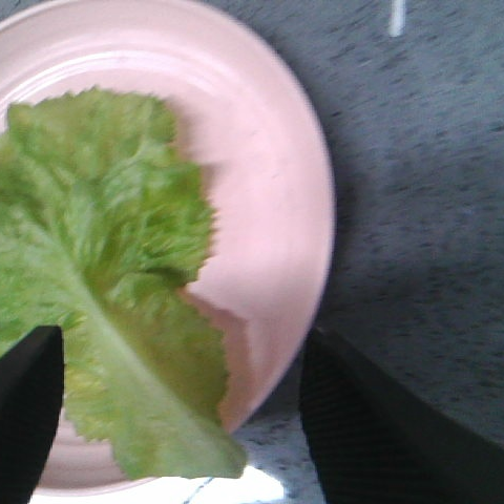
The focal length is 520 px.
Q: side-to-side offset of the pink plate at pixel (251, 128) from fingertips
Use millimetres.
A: Right 27 millimeters
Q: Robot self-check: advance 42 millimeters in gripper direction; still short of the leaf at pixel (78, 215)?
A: Yes
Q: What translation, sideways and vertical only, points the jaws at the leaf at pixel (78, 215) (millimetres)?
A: Left 42 millimeters, then up 4 millimeters
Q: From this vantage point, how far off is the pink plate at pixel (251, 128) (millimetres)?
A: Approximately 210 millimeters
